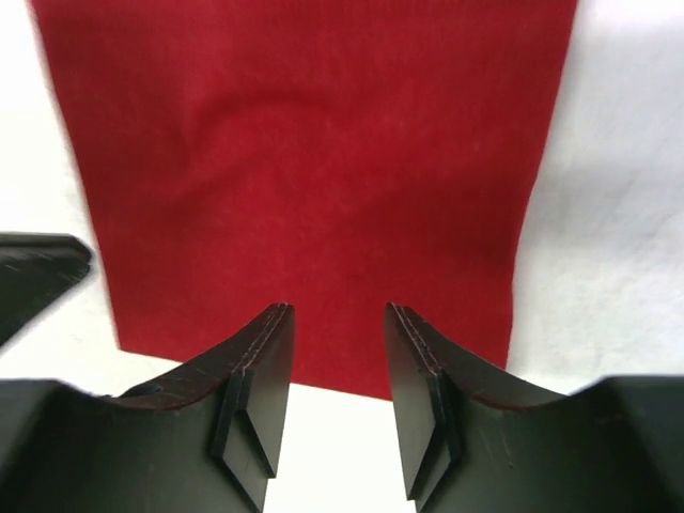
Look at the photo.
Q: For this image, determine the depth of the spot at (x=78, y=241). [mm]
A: 160
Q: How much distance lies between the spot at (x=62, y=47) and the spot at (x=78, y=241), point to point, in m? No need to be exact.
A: 0.12
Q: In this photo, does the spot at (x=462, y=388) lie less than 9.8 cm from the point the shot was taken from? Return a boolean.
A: True
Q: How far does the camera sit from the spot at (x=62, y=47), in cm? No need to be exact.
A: 21
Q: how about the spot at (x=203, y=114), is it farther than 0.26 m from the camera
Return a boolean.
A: False
